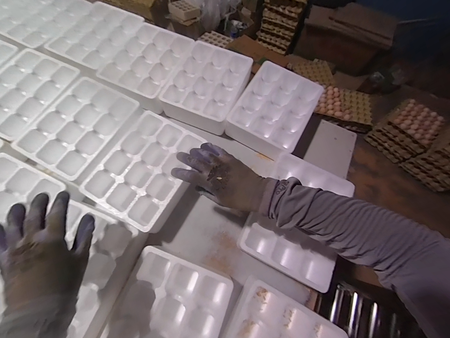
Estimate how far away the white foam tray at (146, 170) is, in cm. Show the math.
Opposite edges: (175, 124), (114, 215)
Actual size ≈ 26.5 cm
Size in the image = √((175 − 114)² + (215 − 124)²) = 110 px
Focal length ≈ 190 px
Distance from the camera = focal length × actual size ÷ size in the image = 190 × 26.5 ÷ 110 = 45.8 cm
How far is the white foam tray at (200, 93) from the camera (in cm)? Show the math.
Opposite edges: (223, 48), (186, 124)
Actual size ≈ 24.2 cm
Size in the image = √((223 − 186)² + (124 − 48)²) = 85 px
Distance from the camera = focal length × actual size ÷ size in the image = 190 × 24.2 ÷ 85 = 54.1 cm
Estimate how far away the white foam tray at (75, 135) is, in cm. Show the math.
Opposite edges: (109, 87), (41, 165)
Actual size ≈ 25.0 cm
Size in the image = √((109 − 41)² + (165 − 87)²) = 103 px
Distance from the camera = focal length × actual size ÷ size in the image = 190 × 25.0 ÷ 103 = 46.1 cm
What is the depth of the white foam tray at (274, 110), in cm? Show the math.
Opposite edges: (291, 71), (252, 149)
Actual size ≈ 24.2 cm
Size in the image = √((291 − 252)² + (149 − 71)²) = 87 px
Distance from the camera = focal length × actual size ÷ size in the image = 190 × 24.2 ÷ 87 = 52.9 cm
